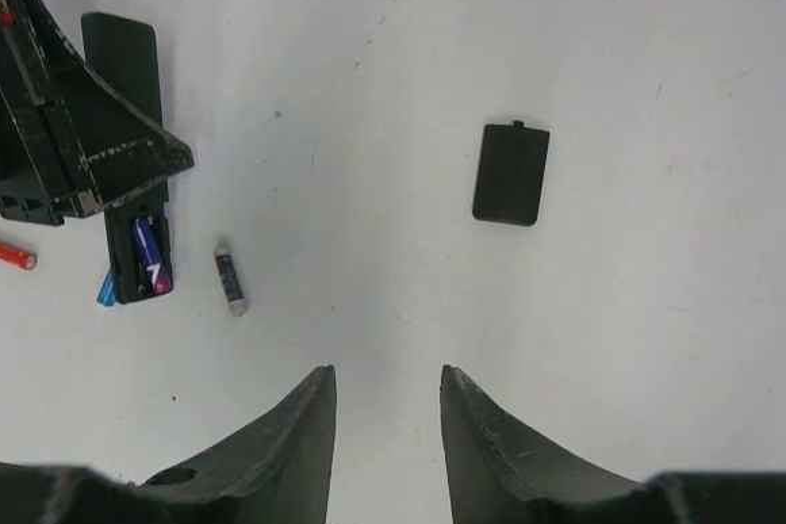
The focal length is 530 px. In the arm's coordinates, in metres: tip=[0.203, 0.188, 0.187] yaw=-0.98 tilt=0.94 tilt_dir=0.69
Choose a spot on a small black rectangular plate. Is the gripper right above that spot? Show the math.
Small black rectangular plate: pixel (513, 160)
Spot straight below the gripper: (428, 362)
Gap right in the image ≈ 0.051 m
Gap up in the image ≈ 0.120 m
Image right, in the arm's axes = (cos(yaw), sin(yaw)) = (cos(-0.98), sin(-0.98)) = (0.557, -0.830)
Image up, in the arm's axes = (-sin(yaw), cos(yaw)) = (0.830, 0.557)
Move = gap right × image right + gap up × image up = 0.051 × (0.557, -0.830) + 0.120 × (0.830, 0.557) = (0.128, 0.025) m
Goal = tip + move = (0.203, 0.188) + (0.128, 0.025) = (0.331, 0.213) m
Distance to move = √(0.128² + 0.025²) = 0.130 m
Lined up (within 0.02 m)? 0.130 ≥ 0.02, so no
